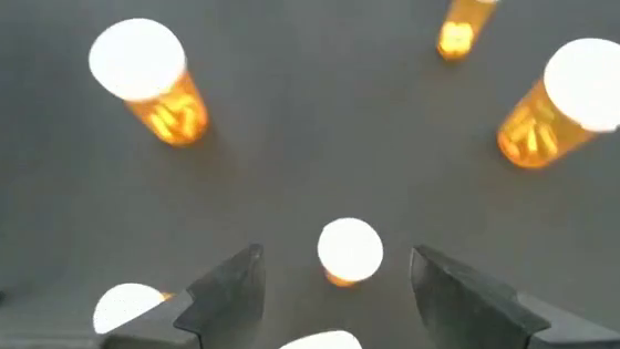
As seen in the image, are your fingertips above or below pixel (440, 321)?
Above
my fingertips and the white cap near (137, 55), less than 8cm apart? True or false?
False
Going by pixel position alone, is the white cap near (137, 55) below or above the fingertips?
Above
